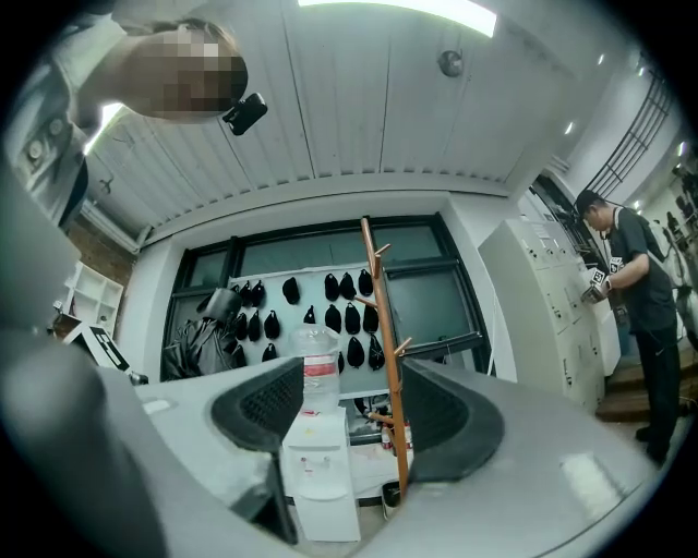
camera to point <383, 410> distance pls About 1196mm from the camera.
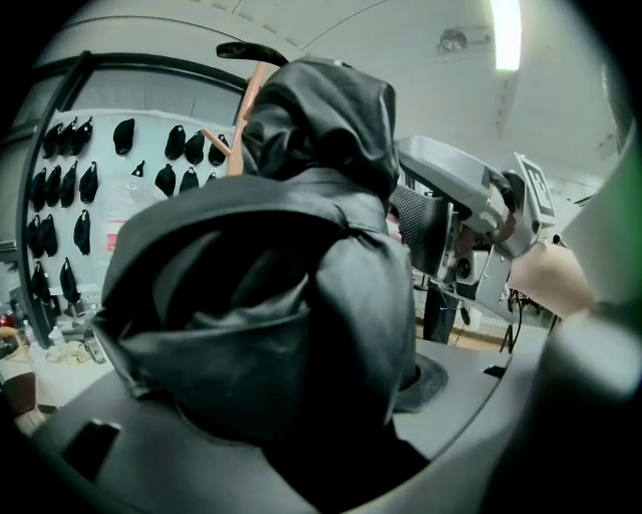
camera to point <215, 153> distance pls About 841mm from the camera.
